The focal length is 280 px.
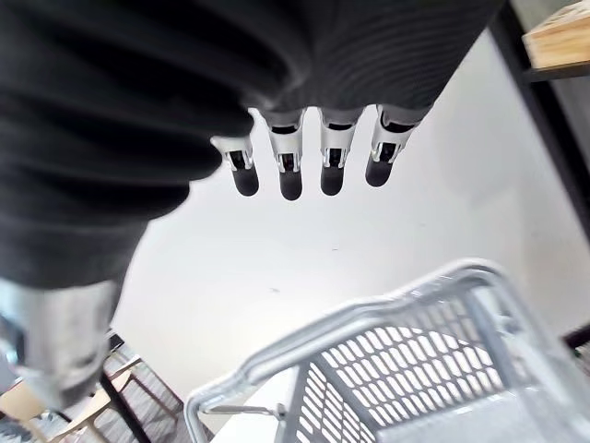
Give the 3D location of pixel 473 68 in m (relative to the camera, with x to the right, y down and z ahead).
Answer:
(0.361, -0.318, 0.540)

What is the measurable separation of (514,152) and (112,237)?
738mm

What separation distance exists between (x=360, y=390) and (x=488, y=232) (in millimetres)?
466

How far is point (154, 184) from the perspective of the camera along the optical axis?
6.3 cm

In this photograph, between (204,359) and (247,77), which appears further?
(204,359)

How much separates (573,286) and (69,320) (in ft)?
3.04

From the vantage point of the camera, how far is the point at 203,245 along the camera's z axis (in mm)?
700

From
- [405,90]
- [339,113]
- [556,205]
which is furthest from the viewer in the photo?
[556,205]

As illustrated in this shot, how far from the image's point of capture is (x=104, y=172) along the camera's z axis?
2.12 inches

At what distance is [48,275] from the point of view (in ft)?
0.21

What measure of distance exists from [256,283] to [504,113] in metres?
0.66

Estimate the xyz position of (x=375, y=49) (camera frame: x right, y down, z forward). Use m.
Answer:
(0.020, -0.041, 0.063)

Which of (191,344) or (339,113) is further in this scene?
(191,344)

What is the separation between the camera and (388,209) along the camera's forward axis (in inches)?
24.81

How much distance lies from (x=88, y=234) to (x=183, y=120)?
33 millimetres

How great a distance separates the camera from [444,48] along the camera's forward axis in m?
0.06

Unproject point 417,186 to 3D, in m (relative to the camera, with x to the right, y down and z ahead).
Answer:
(0.283, -0.099, 0.612)

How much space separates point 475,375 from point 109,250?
0.47 metres

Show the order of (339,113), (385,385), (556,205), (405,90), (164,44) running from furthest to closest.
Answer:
(556,205) → (385,385) → (339,113) → (405,90) → (164,44)

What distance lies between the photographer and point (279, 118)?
114mm

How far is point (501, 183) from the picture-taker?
591 mm

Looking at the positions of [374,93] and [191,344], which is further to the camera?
[191,344]

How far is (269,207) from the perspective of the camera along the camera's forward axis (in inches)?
25.78
